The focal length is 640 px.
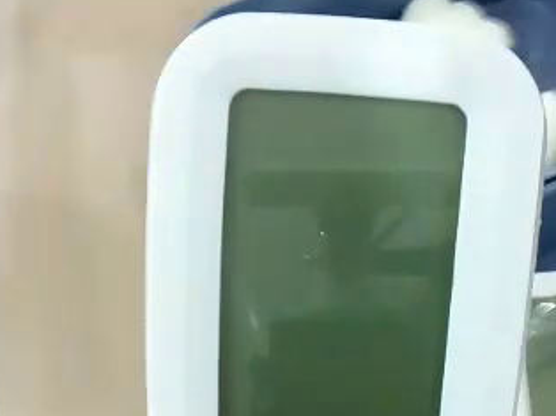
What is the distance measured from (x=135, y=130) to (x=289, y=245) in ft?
1.401

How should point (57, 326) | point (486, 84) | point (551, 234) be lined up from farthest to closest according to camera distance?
point (57, 326) > point (551, 234) > point (486, 84)

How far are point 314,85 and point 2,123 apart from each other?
0.529 metres

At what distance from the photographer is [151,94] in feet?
1.711

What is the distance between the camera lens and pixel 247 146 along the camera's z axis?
0.104 meters

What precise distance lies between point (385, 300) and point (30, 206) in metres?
0.458

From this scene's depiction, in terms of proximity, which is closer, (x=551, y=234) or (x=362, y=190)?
(x=362, y=190)

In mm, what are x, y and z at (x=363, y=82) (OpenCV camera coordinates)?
(13, -20, 101)

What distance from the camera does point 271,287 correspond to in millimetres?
104

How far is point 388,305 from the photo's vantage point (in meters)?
0.102

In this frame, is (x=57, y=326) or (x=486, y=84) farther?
(x=57, y=326)

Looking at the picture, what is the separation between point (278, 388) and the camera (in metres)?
0.104

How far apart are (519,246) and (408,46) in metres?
0.038

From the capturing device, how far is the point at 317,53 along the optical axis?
10.2 centimetres

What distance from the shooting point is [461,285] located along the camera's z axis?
101 mm

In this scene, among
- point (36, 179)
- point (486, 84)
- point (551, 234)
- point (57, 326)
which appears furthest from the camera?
point (36, 179)

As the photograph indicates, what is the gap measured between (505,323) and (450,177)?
0.085 feet

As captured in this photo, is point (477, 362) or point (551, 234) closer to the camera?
point (477, 362)

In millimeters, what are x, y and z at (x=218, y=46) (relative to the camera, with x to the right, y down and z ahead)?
(-10, -27, 104)

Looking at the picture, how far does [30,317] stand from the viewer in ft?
1.495

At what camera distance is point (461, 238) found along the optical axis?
0.100 meters

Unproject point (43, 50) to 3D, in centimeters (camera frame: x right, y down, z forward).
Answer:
(-23.1, -15.6, 58.9)
